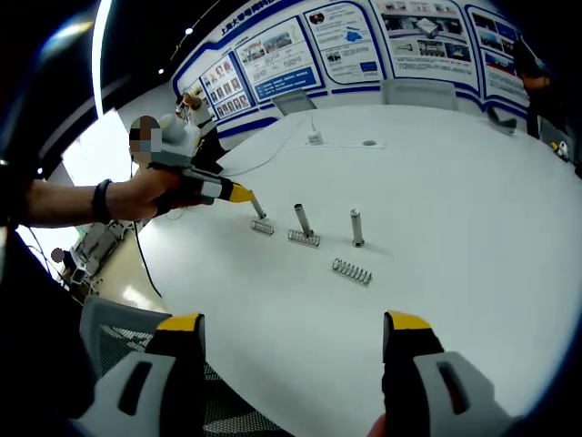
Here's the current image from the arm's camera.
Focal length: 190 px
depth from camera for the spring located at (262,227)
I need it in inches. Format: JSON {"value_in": 13.5}
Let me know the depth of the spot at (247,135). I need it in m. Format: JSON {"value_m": 3.146}
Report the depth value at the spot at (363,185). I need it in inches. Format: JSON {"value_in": 13.6}
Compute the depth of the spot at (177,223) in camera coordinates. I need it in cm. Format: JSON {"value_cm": 50.0}
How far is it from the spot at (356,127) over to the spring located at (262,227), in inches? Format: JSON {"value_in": 20.4}
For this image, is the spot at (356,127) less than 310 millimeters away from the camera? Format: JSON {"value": false}
